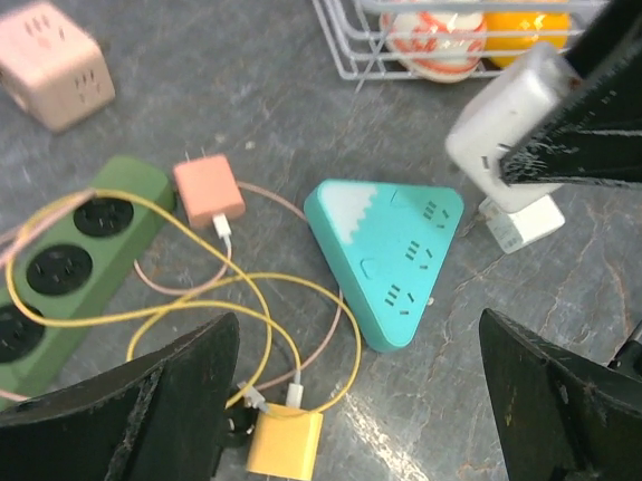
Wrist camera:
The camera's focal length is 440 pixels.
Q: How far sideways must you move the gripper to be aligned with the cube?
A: Right 7.1cm
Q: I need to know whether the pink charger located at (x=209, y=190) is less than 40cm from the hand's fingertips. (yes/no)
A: Yes
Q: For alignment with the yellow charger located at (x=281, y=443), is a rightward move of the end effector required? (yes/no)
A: No
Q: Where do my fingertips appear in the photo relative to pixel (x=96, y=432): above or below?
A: Above
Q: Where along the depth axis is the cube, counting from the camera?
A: Roughly 20.7cm
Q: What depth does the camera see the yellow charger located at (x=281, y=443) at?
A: Roughly 27.3cm
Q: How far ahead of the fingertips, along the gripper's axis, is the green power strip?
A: Roughly 10.1cm
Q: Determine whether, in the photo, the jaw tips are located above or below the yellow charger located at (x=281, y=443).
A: Above
